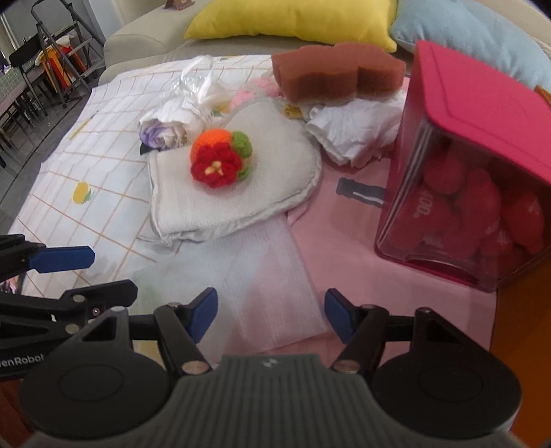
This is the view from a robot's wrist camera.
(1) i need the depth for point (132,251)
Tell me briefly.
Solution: 20.6 cm or so.
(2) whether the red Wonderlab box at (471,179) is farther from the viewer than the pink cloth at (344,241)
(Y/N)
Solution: N
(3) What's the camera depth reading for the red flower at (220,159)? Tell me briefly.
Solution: The depth is 17.0 cm.
